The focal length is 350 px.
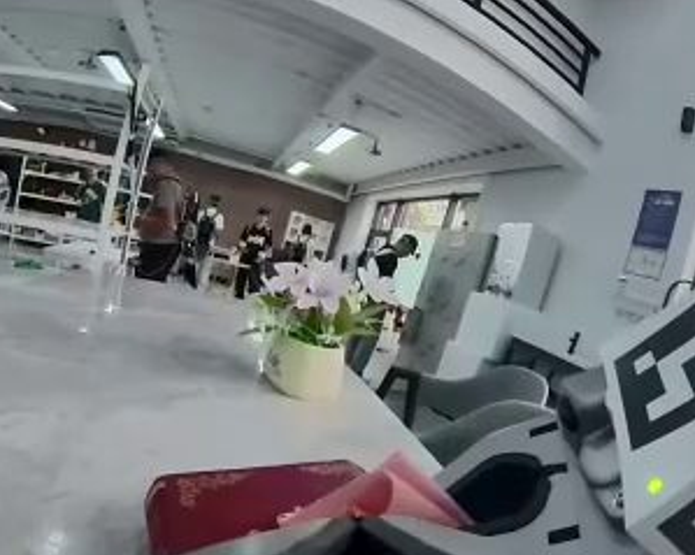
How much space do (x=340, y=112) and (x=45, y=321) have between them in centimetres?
398.0

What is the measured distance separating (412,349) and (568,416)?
3.68m

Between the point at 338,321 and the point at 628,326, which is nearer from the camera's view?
the point at 338,321

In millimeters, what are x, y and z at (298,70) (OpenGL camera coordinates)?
(-466, 2033, -3286)

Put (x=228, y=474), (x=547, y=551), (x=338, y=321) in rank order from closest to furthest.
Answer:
(x=547, y=551) < (x=228, y=474) < (x=338, y=321)

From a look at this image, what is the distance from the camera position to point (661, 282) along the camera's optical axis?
1994 mm

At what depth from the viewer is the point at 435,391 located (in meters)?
1.14

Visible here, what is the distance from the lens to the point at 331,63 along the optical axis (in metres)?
3.06

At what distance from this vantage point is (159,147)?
5115 mm

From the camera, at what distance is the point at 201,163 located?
5.12m

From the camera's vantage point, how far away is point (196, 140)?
5117 mm

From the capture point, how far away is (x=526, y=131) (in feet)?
8.62

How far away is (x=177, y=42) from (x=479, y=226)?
365.4cm

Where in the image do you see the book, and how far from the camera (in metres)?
[228,507], 0.170 metres

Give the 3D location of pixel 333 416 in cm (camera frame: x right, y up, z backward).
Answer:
(-1.9, -18.4, -43.9)

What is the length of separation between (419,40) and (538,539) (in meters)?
2.64

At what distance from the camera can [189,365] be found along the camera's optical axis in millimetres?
460

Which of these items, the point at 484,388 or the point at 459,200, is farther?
the point at 459,200
